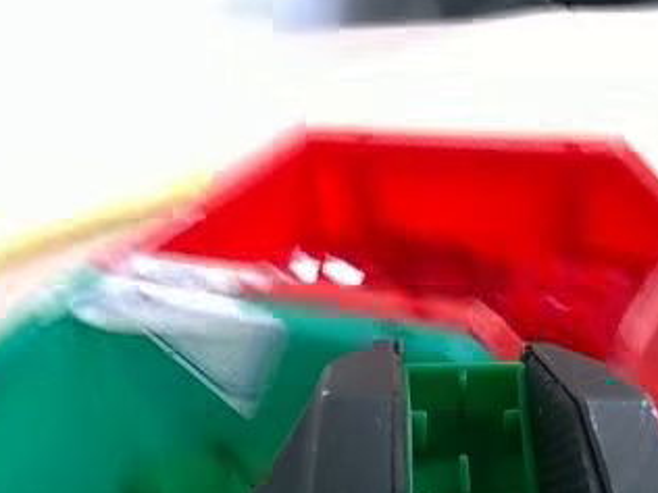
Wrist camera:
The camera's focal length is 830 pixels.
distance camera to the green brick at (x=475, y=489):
8.2 cm
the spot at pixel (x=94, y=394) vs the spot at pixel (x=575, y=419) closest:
the spot at pixel (x=575, y=419)
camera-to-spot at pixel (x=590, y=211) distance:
28.9 cm
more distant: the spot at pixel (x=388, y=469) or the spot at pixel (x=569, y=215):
the spot at pixel (x=569, y=215)
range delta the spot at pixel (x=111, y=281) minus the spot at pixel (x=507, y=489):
17.9 cm
